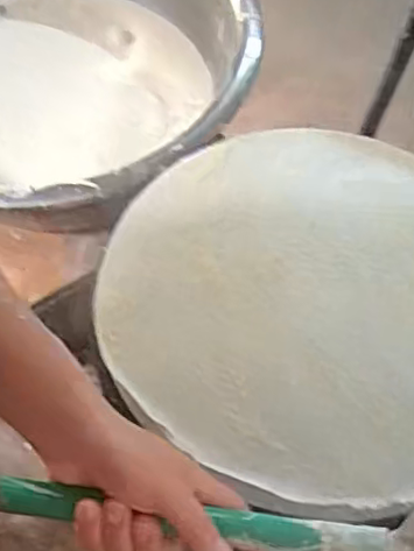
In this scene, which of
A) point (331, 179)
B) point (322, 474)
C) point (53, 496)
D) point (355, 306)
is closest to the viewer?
point (53, 496)

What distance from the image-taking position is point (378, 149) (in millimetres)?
760

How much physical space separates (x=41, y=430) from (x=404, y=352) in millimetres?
334

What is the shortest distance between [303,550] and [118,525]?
4.42 inches

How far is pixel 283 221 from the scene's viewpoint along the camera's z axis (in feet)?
2.268

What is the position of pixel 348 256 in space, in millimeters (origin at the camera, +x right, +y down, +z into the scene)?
(127, -16, 676)

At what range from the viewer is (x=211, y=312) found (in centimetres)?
64.7

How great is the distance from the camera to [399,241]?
0.687 metres

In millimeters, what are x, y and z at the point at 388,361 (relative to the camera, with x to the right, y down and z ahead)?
(153, 73, 624)

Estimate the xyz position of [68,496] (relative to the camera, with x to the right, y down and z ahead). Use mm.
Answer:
(-78, 124, 411)

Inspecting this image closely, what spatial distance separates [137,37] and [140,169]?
1.138ft

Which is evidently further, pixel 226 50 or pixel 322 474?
pixel 226 50

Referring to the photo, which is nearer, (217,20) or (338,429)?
(338,429)

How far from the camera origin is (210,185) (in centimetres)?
71.5

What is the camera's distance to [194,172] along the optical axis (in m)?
0.722

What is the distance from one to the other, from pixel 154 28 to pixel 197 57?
8.7cm

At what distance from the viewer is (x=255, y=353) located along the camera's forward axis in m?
0.622

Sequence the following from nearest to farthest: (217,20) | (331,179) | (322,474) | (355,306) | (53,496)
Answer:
1. (53,496)
2. (322,474)
3. (355,306)
4. (331,179)
5. (217,20)

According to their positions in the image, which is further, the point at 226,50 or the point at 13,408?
the point at 226,50

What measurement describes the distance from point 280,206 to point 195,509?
1.172 feet

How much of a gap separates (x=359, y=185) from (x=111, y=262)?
249mm

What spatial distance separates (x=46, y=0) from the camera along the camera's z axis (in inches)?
44.10

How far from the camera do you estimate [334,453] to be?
579mm
